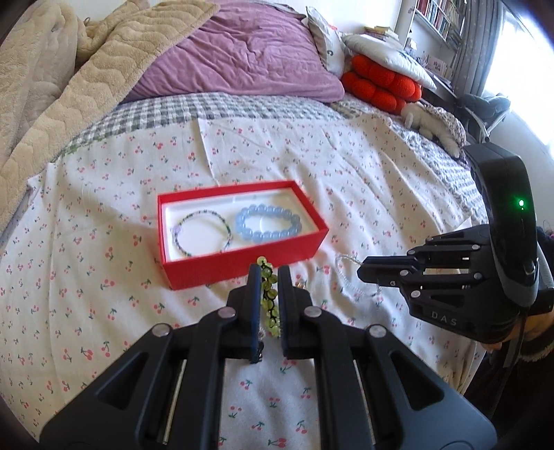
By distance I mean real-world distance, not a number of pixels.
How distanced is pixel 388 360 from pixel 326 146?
0.46 m

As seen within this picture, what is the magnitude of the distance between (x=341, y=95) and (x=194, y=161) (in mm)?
674

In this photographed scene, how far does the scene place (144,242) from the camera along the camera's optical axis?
217 millimetres

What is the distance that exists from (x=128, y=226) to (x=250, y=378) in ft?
0.71

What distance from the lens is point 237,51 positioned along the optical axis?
0.51 metres

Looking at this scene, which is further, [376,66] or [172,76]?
[376,66]

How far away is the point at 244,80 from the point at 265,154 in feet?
1.10

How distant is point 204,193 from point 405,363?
241 millimetres

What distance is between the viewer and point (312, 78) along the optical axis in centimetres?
62.7

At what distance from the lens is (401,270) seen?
14.1 centimetres

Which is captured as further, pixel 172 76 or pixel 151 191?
pixel 172 76

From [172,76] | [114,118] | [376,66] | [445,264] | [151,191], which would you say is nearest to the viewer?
[445,264]

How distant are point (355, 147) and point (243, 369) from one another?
51.1 centimetres

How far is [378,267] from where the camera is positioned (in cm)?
16.1

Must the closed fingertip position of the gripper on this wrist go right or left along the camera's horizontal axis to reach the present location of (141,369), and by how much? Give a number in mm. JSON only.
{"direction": "left", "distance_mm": 43}

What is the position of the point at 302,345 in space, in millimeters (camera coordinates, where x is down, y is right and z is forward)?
(45, 12, 64)

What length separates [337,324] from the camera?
0.07 m

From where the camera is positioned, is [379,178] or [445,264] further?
[379,178]

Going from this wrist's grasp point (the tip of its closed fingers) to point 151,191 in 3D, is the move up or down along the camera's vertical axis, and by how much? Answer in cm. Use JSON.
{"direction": "up", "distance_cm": 7.3}

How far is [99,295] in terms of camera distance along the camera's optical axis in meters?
0.17

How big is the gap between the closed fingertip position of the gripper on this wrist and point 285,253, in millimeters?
100

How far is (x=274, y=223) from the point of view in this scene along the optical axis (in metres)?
0.25

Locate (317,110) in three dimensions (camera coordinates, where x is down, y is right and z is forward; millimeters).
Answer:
(-307, 144, 545)

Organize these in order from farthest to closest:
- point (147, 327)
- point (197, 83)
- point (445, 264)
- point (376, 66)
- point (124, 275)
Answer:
point (376, 66), point (197, 83), point (124, 275), point (147, 327), point (445, 264)

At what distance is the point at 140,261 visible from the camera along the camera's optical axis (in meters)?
0.20

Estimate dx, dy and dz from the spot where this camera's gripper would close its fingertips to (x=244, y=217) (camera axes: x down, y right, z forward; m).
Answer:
(-0.036, -0.026, 0.112)

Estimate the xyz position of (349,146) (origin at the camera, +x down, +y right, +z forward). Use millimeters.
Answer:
(-174, 201, 472)
